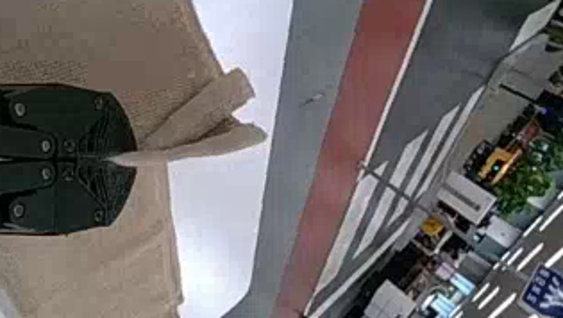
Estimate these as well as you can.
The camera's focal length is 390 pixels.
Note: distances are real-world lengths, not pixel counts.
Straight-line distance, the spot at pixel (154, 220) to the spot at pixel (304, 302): 16.8 ft.
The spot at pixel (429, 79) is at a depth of 12.3 ft.
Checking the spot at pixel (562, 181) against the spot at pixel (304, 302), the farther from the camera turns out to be the spot at pixel (562, 181).
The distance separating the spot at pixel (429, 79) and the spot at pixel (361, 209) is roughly 5.5 ft.
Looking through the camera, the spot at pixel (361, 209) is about 15.0 ft away.
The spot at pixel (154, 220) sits 1.4 ft from the camera.
